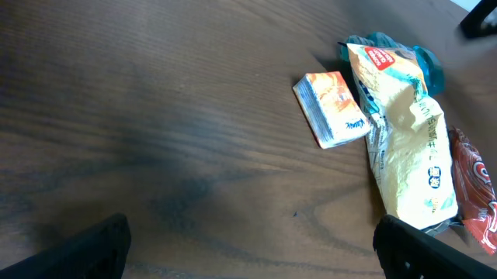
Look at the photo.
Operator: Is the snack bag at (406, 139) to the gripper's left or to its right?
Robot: I'd say right.
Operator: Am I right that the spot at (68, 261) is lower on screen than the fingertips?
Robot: Yes.
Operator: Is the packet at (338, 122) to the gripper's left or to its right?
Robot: I'd say right.
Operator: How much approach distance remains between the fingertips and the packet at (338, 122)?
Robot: Approximately 14.7 centimetres.
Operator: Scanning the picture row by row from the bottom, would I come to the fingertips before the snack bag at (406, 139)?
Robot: Yes.
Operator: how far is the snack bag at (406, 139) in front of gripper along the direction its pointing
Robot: Approx. 14.8 centimetres.
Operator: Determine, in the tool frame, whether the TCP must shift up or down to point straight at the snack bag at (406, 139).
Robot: The gripper should go down.
